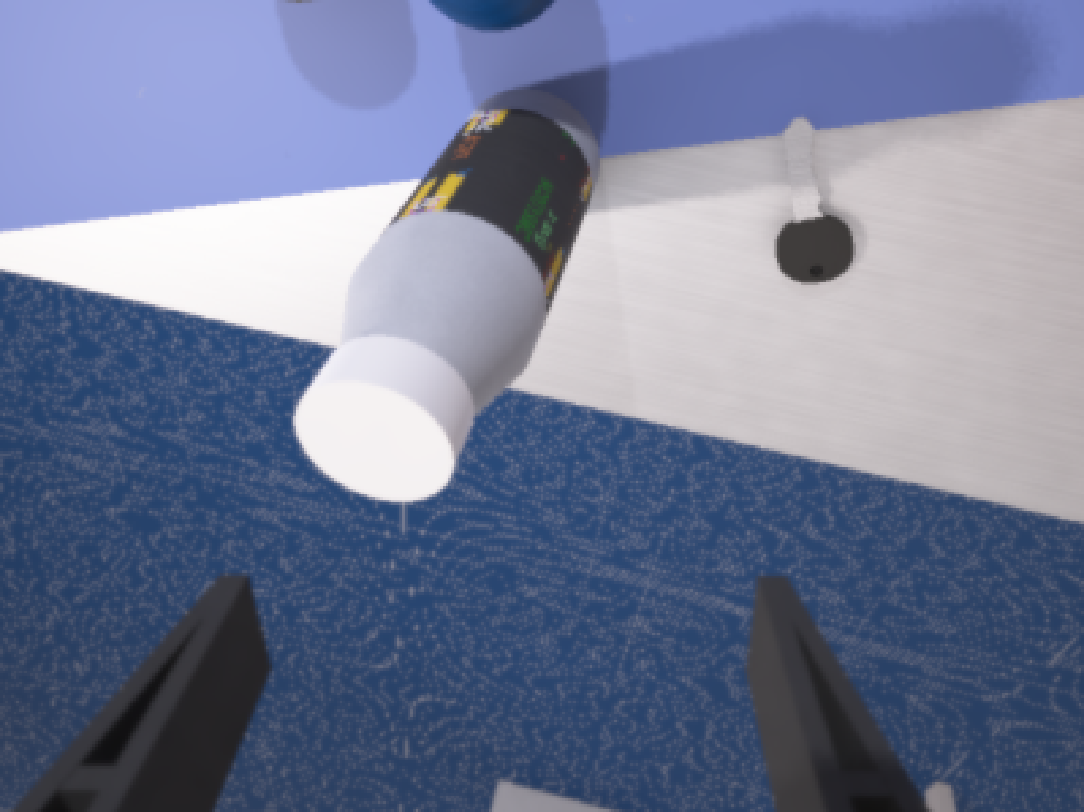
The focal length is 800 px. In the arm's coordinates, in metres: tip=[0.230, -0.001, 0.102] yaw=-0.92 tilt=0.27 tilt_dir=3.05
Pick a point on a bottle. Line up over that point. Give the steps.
Bottle: pixel (452, 297)
Going straight down, the gripper lands at: (654, 115)
Gap right in the image ≈ -0.028 m
Gap up in the image ≈ 0.000 m
Image right, in the arm's axes = (cos(yaw), sin(yaw)) = (cos(-0.92), sin(-0.92)) = (0.606, -0.796)
Image up, in the arm's axes = (-sin(yaw), cos(yaw)) = (0.796, 0.606)
Move = gap right * image right + gap up * image up = -0.028 * (0.606, -0.796) + 0.000 * (0.796, 0.606) = (-0.017, 0.022) m
Target = tip + move = (0.230, -0.001) + (-0.017, 0.022) = (0.213, 0.021) m
Distance to move = sqrt((-0.017)^2 + 0.022^2) = 0.028 m
Lined up to begin with (within 0.02 m)? 0.028 >= 0.02, so no
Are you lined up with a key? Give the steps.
Key: pixel (810, 224)
Going straight down, the gripper lands at: (654, 115)
Gap right in the image ≈ 0.047 m
Gap up in the image ≈ -0.029 m
Image right, in the arm's axes = (cos(yaw), sin(yaw)) = (cos(-0.92), sin(-0.92)) = (0.606, -0.796)
Image up, in the arm's axes = (-sin(yaw), cos(yaw)) = (0.796, 0.606)
Move = gap right * image right + gap up * image up = 0.047 * (0.606, -0.796) + (-0.029) * (0.796, 0.606) = (0.005, -0.055) m
Target = tip + move = (0.230, -0.001) + (0.005, -0.055) = (0.235, -0.056) m
Distance to move = sqrt(0.005^2 + (-0.055)^2) = 0.055 m
Lined up (within 0.02 m)? 0.055 >= 0.02, so no
